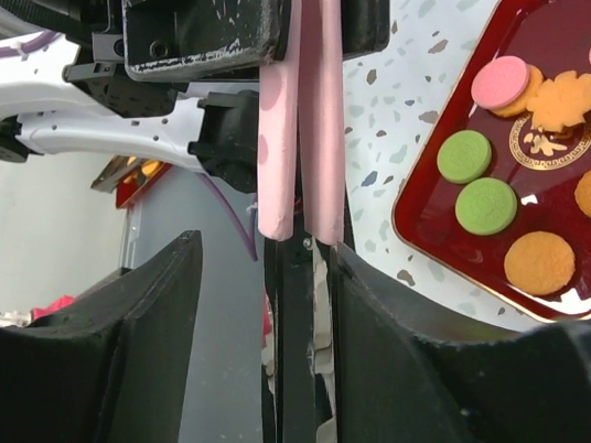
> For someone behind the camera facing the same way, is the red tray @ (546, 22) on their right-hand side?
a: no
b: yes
b
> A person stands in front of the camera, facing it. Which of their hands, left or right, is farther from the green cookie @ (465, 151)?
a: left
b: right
b
